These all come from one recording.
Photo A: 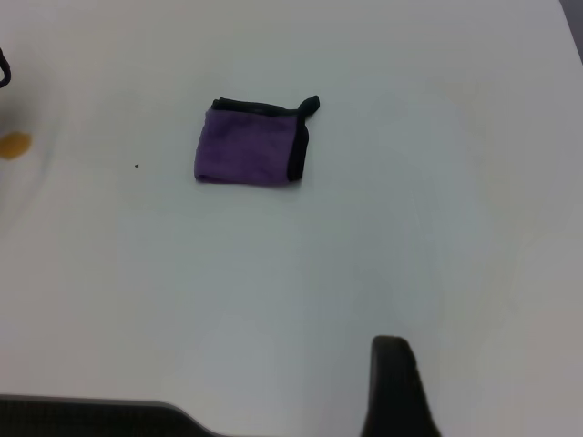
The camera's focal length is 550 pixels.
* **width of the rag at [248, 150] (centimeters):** 12
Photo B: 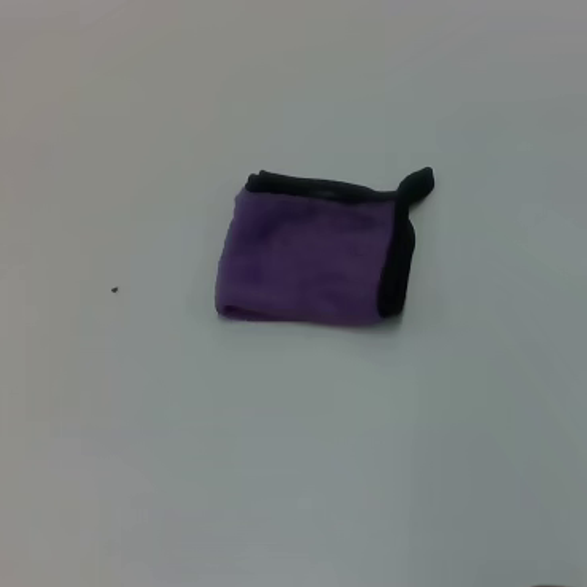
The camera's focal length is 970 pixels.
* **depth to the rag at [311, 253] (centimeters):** 58
